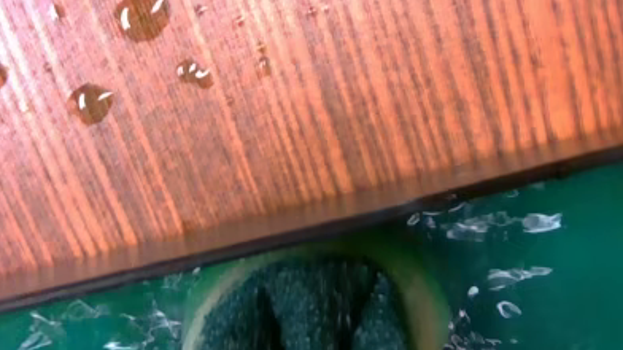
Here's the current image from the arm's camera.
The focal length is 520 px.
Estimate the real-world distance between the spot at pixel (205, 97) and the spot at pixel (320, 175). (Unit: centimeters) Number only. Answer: 2.5
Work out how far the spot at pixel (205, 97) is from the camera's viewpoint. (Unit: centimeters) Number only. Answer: 9.4
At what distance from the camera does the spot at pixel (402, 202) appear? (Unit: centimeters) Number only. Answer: 9.2
